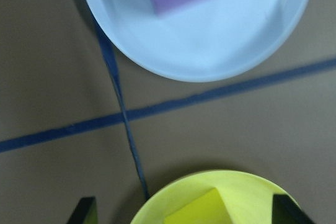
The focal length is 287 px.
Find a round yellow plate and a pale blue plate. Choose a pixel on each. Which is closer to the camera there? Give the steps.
Round yellow plate: at (222, 197), depth ≈ 28.4 cm
Pale blue plate: at (209, 54), depth ≈ 25.7 cm
Comparison: 25.7 < 28.4
Answer: pale blue plate
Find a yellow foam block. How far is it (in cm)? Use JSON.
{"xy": [200, 221], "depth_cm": 26.6}
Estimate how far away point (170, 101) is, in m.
0.27
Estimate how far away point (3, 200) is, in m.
0.28
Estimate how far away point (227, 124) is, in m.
0.27
